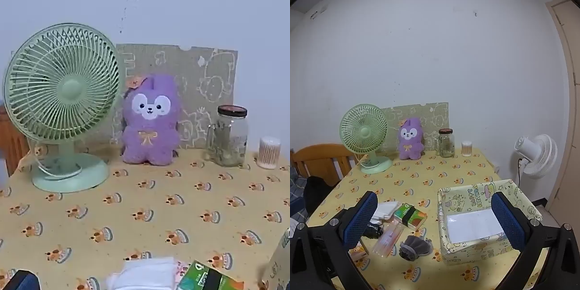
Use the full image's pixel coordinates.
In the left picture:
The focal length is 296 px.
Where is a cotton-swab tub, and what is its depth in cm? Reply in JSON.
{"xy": [270, 152], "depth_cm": 69.9}
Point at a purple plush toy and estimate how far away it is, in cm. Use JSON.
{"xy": [150, 120], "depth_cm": 68.2}
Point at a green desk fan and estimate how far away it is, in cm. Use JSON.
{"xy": [64, 108], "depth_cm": 47.5}
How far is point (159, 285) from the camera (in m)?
0.314
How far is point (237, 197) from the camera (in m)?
0.600
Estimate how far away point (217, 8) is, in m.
0.649
